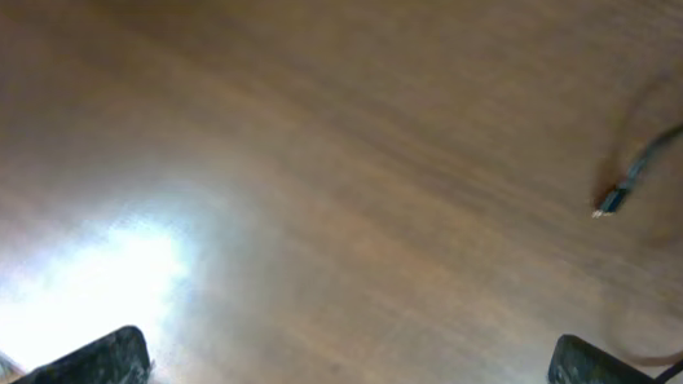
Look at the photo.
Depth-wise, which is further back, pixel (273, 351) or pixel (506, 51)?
pixel (273, 351)
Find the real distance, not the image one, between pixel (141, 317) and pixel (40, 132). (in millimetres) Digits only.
200
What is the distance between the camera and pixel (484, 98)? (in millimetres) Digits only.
308
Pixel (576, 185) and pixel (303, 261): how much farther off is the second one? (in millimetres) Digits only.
59
